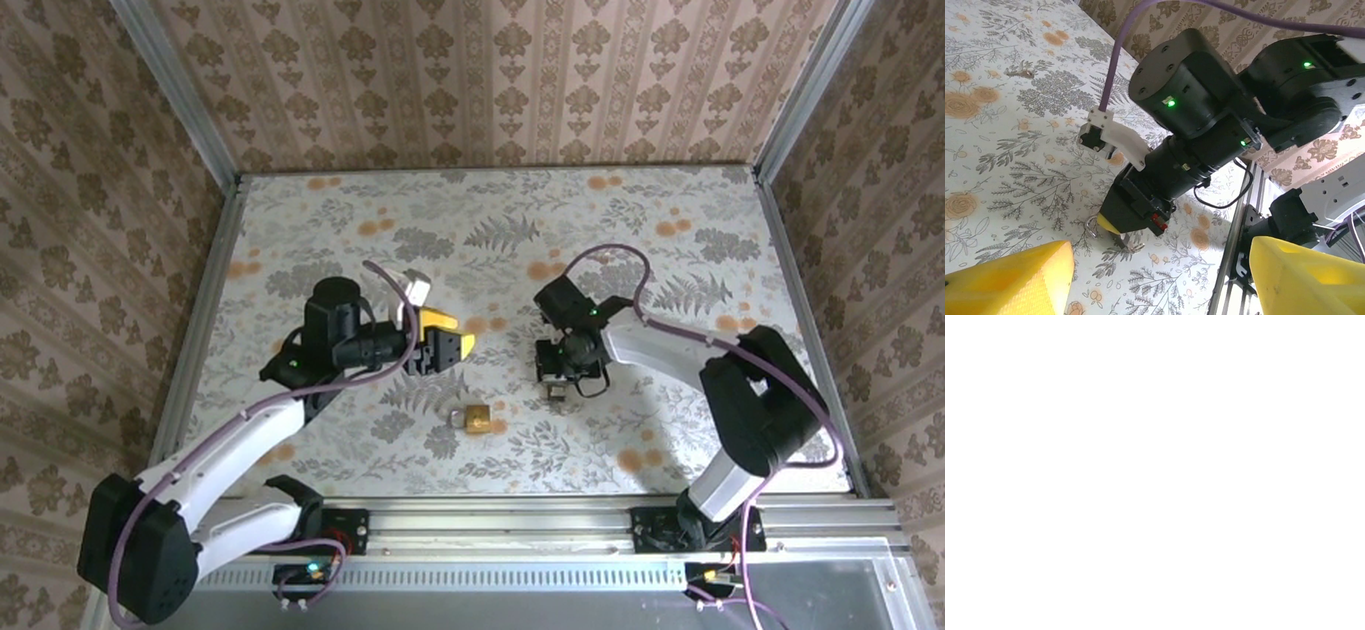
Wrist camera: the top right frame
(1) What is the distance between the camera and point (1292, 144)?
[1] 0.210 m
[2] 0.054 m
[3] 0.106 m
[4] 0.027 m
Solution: 1
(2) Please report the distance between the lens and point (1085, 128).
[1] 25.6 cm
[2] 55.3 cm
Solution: 1
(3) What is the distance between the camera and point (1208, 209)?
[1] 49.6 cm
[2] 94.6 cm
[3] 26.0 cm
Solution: 1
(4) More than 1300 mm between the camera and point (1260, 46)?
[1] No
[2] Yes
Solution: 1
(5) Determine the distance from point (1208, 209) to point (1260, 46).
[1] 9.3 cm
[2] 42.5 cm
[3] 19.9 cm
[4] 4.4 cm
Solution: 2
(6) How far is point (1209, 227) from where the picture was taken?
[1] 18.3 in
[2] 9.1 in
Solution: 1
